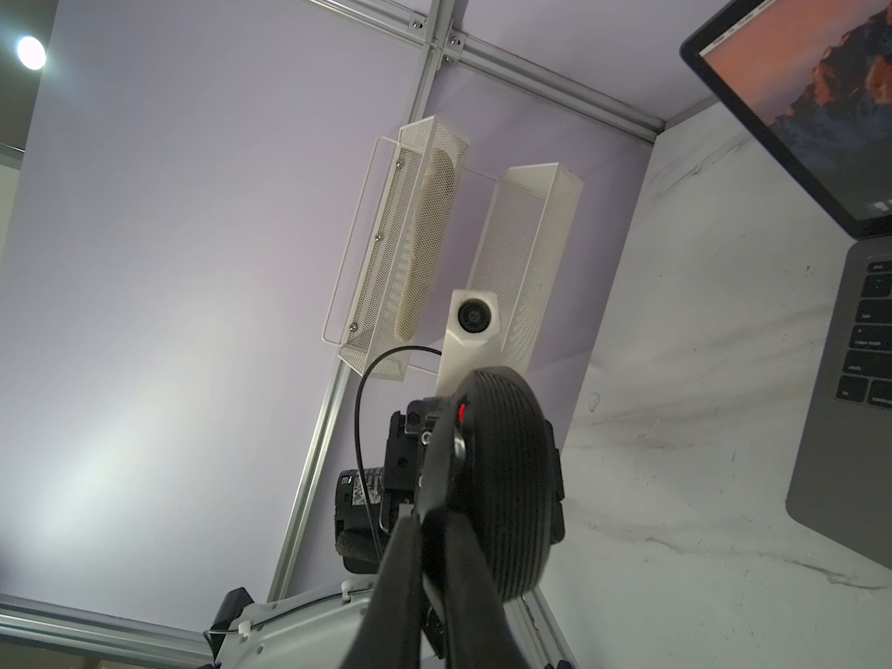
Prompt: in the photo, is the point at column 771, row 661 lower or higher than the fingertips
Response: lower

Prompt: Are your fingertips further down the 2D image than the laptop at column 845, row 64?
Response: yes

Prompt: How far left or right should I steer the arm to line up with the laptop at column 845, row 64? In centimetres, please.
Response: right by 24.6 cm

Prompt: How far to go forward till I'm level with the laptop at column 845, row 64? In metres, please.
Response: roughly 0.208 m

